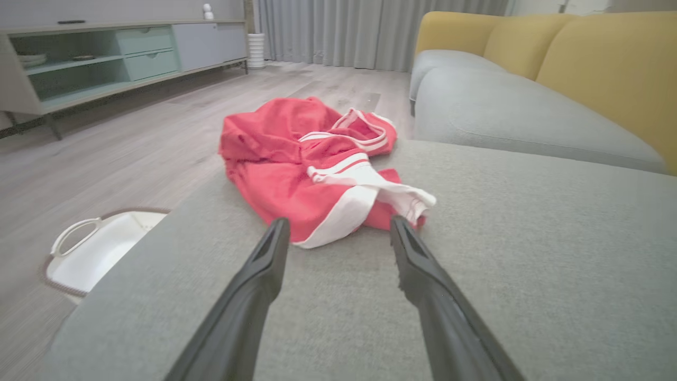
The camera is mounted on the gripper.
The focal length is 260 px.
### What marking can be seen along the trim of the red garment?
White and red stripes

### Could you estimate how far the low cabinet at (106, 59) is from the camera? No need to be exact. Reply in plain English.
Roughly 56 inches.

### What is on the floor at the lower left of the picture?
A white basket or container with a handle

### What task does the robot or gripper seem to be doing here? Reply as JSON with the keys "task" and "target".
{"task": "picking up clothing from a sofa", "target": "red and white garment"}

